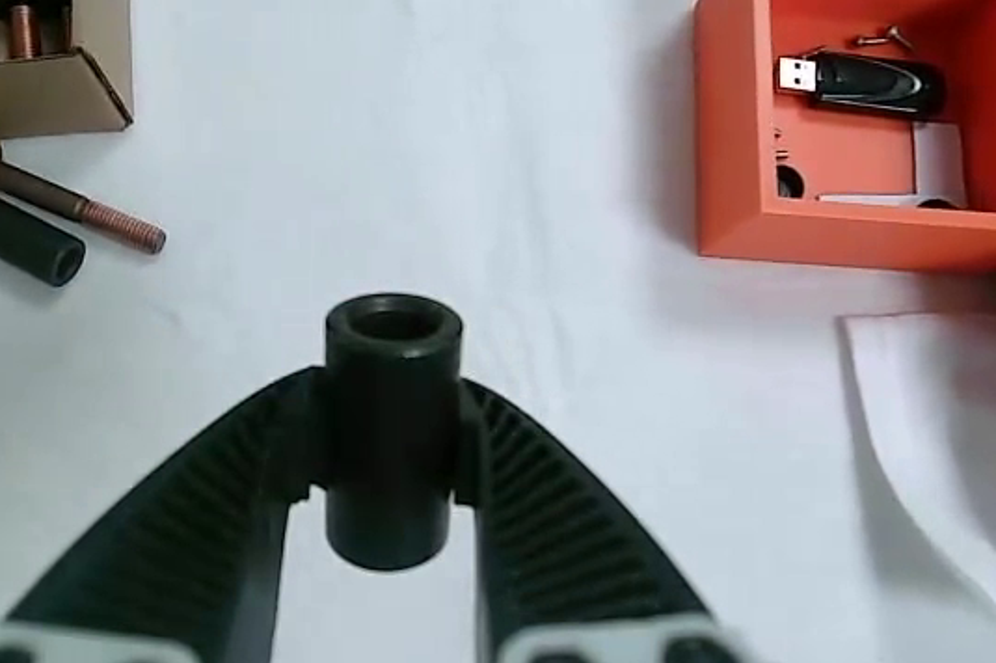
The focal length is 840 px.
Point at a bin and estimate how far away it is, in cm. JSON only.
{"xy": [736, 112], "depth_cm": 27.5}
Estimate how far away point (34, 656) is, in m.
0.075
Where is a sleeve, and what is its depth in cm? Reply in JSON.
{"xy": [391, 485], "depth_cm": 13.2}
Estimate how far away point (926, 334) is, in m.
0.291
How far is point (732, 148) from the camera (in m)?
0.276
